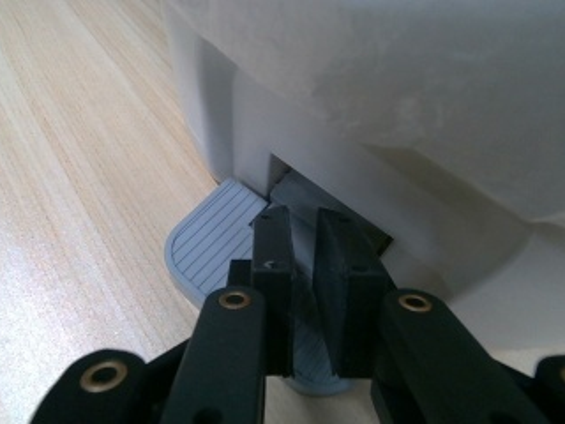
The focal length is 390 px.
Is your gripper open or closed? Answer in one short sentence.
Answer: Your gripper is open, with a gap between its fingers.
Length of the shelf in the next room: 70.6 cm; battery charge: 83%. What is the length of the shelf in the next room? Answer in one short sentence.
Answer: The shelf in the next room is 70.6 cm long.
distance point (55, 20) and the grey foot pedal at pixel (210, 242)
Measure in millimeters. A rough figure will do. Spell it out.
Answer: one hundred forty-four millimetres
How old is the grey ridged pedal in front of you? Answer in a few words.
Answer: Can't tell from the photo
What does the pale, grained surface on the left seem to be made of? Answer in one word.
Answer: Wood
